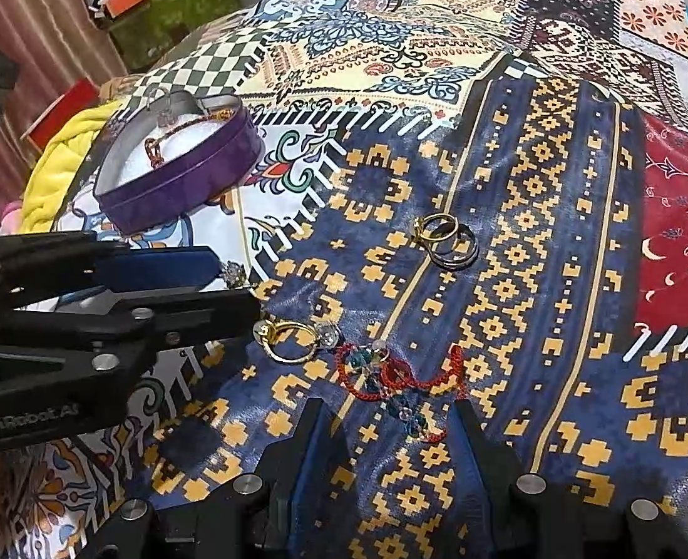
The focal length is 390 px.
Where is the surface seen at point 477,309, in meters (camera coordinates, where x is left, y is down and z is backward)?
(-0.051, 0.011, -0.141)

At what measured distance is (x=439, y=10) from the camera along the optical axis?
0.422 meters

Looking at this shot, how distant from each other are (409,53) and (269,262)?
0.158 m

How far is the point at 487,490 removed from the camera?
70 mm

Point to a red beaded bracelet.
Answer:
(399,379)

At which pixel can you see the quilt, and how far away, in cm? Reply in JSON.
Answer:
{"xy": [553, 291], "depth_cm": 13.2}

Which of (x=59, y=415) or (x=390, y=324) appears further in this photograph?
(x=390, y=324)

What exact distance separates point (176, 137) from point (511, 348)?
0.713ft

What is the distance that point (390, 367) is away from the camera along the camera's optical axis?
0.133m

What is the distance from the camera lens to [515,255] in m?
0.149

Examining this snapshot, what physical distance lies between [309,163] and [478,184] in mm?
87

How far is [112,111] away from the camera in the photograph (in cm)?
46.0

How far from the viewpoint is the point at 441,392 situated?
0.126m

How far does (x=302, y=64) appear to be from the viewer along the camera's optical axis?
0.226 m

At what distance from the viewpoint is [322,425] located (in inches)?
4.04

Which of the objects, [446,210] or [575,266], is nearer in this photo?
[575,266]

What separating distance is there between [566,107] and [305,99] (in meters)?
0.142

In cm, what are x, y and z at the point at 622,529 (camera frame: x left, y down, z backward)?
(-5.6, 5.0, -5.1)
